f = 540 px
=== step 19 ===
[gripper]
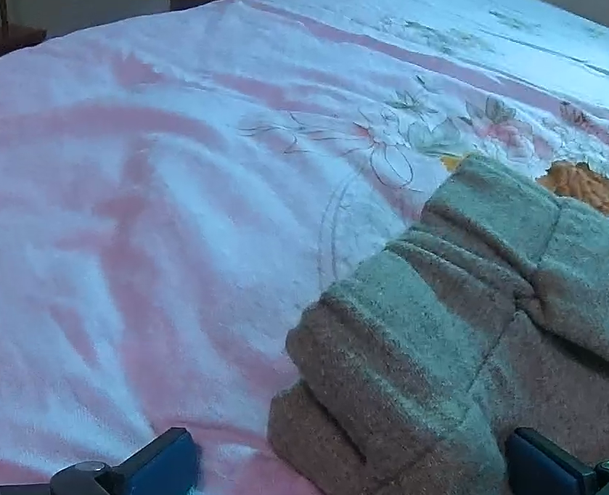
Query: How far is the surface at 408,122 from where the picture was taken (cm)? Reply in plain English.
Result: Along the camera's viewing axis, the surface at 408,122 is 33.0 cm out.
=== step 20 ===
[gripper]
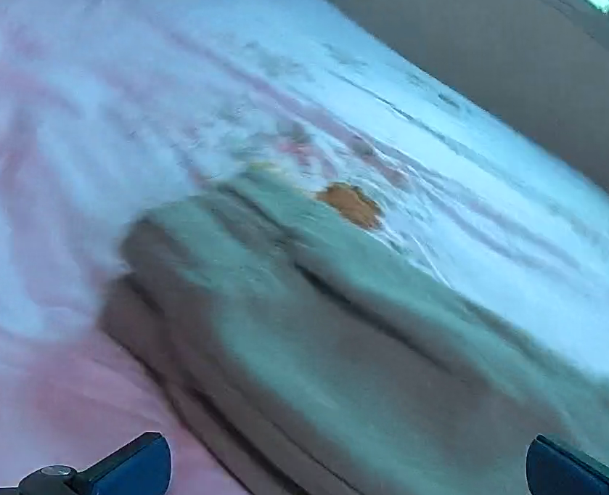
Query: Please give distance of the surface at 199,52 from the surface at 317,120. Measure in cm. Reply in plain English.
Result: In the real scene, the surface at 199,52 and the surface at 317,120 are separated by 14.2 cm, point to point.
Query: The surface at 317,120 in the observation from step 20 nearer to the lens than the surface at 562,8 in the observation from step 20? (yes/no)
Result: yes
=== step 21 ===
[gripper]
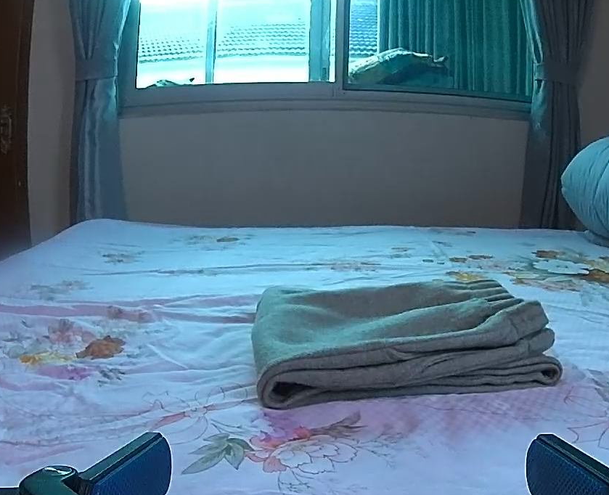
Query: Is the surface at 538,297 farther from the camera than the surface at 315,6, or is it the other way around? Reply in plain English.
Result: Of the surface at 538,297 and the surface at 315,6, the one sitting further away is the surface at 315,6.
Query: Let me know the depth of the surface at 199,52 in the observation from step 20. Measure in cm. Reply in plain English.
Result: The depth at the surface at 199,52 in the observation from step 20 is 53.0 cm.
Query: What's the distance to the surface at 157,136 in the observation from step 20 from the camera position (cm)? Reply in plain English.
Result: The depth at the surface at 157,136 in the observation from step 20 is 34.9 cm.
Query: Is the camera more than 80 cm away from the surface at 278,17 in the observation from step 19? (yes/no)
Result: no
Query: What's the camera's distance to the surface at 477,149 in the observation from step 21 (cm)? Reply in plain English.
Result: In camera coordinates, the surface at 477,149 in the observation from step 21 has a depth of 196.3 cm.
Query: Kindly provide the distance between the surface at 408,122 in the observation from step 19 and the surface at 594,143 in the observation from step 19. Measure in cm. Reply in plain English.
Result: The actual distance between the surface at 408,122 in the observation from step 19 and the surface at 594,143 in the observation from step 19 is close to 15.0 cm.
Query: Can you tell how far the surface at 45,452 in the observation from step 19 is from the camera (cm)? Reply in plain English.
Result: The z-distance from the camera to the surface at 45,452 in the observation from step 19 is 12.6 cm.
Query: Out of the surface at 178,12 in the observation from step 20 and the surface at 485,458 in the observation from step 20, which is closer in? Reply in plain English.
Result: Between the surface at 178,12 in the observation from step 20 and the surface at 485,458 in the observation from step 20, the one that comes first in depth is the surface at 485,458 in the observation from step 20.
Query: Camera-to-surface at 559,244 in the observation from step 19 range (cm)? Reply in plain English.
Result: Judging by eye, the surface at 559,244 in the observation from step 19 is 16.3 cm from the camera.
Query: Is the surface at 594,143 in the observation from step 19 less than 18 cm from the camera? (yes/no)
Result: no
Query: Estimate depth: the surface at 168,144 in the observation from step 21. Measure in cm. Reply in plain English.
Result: The camera is separated from the surface at 168,144 in the observation from step 21 by 193.8 cm.
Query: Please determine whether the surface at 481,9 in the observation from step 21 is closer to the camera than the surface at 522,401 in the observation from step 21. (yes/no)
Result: no
